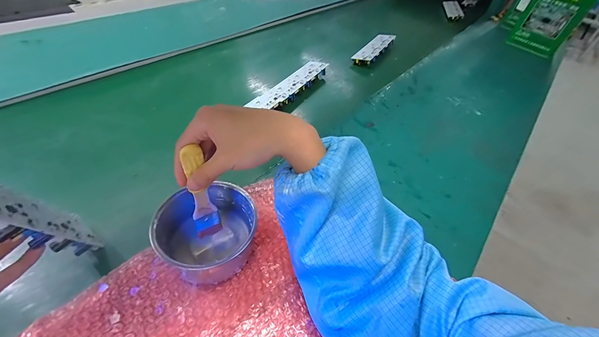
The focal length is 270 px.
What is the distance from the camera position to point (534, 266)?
1276 mm

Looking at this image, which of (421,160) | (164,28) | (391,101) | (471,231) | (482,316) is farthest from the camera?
(164,28)

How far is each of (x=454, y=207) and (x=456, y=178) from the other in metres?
0.074

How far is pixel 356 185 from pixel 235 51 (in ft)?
2.341

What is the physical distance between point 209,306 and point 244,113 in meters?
0.230

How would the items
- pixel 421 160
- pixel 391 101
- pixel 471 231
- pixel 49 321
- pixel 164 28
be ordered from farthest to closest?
pixel 164 28 → pixel 391 101 → pixel 421 160 → pixel 471 231 → pixel 49 321

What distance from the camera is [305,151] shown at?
254 mm

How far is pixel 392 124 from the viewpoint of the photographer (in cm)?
62.5

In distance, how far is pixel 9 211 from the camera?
0.809ft

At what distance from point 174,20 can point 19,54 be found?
0.459 m

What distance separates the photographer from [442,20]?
135.6 centimetres

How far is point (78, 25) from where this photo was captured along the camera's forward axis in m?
0.800

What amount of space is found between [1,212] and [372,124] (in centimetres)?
58.9

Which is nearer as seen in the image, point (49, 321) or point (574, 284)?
point (49, 321)

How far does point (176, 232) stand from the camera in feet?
1.146

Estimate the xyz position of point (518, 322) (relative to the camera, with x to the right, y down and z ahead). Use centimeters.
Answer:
(18.5, 13.1, 23.3)

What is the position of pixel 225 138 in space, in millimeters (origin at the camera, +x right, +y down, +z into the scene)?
(-71, -29, 264)

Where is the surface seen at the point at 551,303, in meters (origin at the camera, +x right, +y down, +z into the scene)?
(1.116, 0.597, 1.216)

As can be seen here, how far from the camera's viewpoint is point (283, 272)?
0.362m

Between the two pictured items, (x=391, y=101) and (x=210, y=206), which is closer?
(x=210, y=206)

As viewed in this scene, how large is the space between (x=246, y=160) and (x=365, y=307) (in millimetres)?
184

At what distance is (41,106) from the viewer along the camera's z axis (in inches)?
21.95
